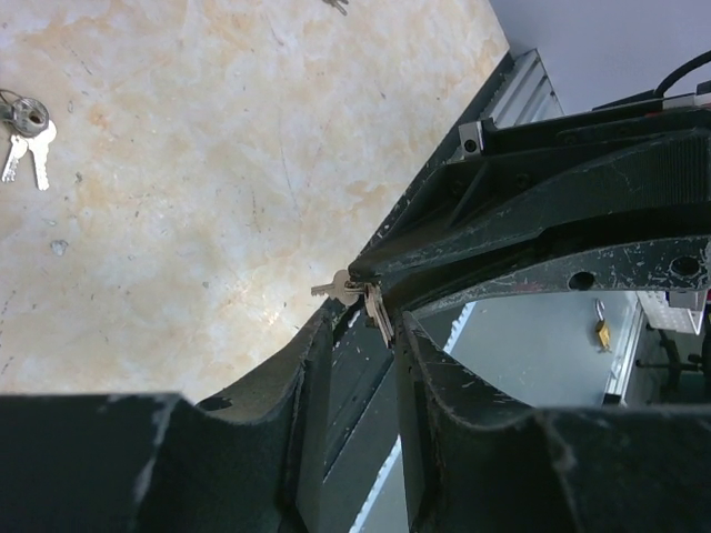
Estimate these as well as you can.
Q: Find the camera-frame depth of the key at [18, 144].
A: Depth: 240 mm.
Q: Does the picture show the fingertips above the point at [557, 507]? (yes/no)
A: Yes.
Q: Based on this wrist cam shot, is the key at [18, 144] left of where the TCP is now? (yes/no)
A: yes
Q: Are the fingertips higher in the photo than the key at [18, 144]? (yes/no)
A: No.
